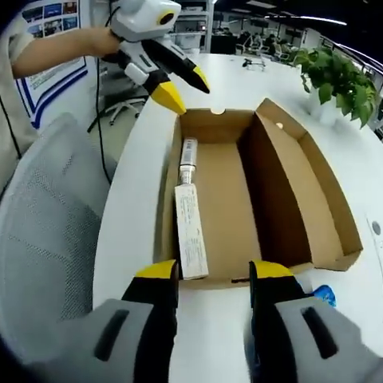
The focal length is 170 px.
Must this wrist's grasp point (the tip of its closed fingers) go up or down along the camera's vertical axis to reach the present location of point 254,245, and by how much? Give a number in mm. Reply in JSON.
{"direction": "down", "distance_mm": 29}

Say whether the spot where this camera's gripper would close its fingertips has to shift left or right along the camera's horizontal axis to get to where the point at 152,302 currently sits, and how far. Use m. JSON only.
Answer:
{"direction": "left", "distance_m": 0.048}

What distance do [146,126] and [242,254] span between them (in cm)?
38.5

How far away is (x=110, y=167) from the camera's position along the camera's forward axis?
0.338m

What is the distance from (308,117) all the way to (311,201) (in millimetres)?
457

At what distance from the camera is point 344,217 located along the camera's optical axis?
20.5 centimetres

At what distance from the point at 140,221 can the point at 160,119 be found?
30.0 cm

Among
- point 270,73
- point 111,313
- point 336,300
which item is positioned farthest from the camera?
point 270,73

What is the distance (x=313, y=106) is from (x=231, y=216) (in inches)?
21.89

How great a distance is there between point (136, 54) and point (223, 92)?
48.2 centimetres

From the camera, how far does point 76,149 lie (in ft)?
0.842

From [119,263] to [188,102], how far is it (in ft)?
1.610

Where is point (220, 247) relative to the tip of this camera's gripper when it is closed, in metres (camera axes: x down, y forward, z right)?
(0.029, 0.106, 0.013)

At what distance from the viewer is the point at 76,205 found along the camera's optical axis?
25.3 centimetres

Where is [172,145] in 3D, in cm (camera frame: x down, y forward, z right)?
(-6.7, 23.9, -2.8)

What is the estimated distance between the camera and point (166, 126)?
414 mm

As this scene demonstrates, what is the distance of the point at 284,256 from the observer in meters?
0.179

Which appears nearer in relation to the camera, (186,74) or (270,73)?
(186,74)

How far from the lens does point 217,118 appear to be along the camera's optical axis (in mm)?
306

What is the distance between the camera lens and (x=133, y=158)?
351 mm

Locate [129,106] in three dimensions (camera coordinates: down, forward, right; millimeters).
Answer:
(-1096, 1901, -842)

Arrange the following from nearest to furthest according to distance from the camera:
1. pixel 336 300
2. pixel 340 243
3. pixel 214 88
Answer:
pixel 336 300 → pixel 340 243 → pixel 214 88

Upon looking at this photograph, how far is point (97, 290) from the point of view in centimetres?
19.8

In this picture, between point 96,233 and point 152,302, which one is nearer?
point 152,302

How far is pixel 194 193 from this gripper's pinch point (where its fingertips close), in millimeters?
105

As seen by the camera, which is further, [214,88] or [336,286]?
[214,88]

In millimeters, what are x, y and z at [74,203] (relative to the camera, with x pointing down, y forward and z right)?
(21, 249, -212)
